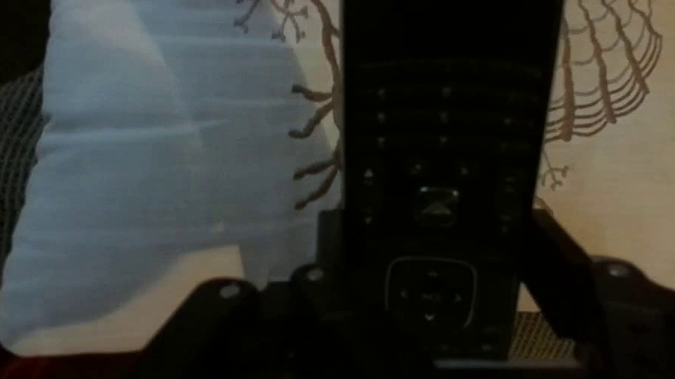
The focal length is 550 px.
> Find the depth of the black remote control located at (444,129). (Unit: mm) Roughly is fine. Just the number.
139
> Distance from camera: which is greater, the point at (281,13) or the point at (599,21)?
point at (599,21)
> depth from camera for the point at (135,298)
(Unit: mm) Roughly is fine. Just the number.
228
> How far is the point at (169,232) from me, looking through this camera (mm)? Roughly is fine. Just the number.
227
